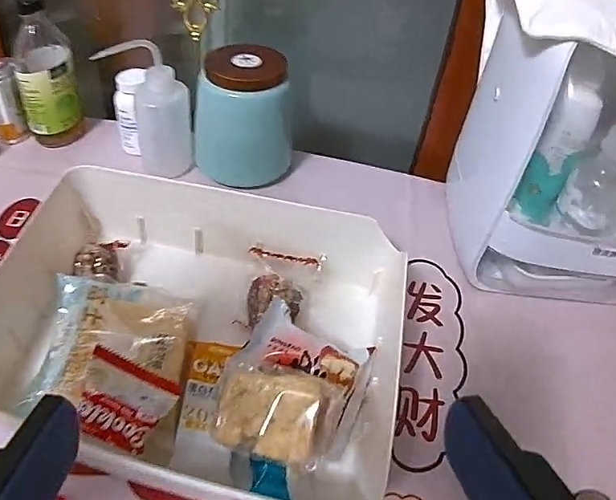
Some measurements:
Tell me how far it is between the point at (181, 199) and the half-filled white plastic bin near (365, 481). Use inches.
11.2 inches.

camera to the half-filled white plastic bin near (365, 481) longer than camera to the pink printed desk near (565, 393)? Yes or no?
No.

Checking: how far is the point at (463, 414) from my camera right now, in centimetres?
10.5 centimetres.

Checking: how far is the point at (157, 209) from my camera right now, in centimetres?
44.3 centimetres.

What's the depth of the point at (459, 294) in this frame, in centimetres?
48.6 centimetres.

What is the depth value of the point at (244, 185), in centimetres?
54.2 centimetres.

